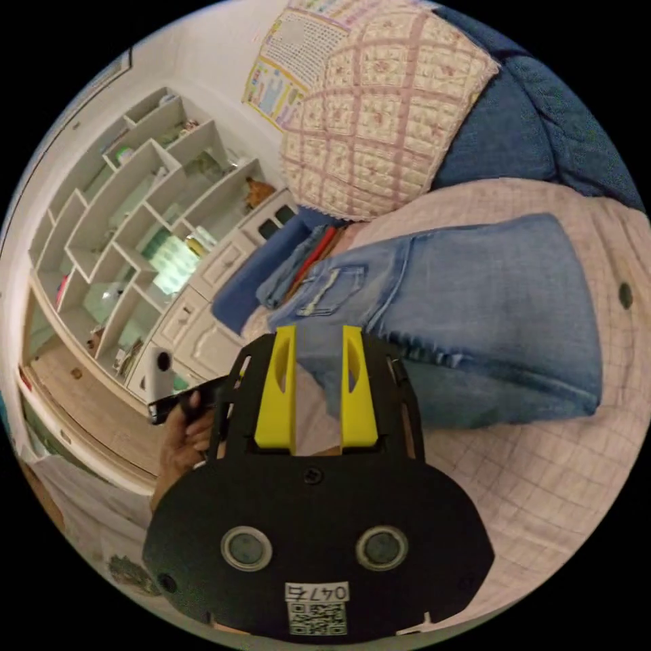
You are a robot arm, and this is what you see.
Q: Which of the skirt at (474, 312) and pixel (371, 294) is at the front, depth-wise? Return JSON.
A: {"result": "skirt at (474, 312)"}
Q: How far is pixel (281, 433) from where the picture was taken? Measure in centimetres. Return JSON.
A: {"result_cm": 6.2}
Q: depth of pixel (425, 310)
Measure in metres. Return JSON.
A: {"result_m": 0.265}
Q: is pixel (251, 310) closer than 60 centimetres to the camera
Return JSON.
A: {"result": false}
